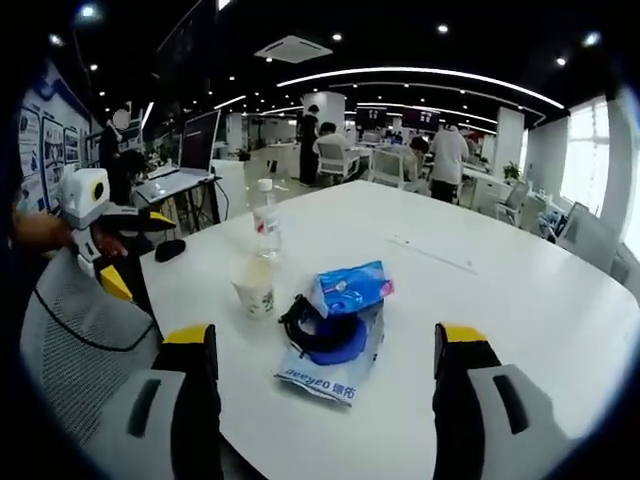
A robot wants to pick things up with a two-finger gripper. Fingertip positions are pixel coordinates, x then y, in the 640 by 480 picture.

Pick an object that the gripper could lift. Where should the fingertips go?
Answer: [[227, 290], [279, 280]]

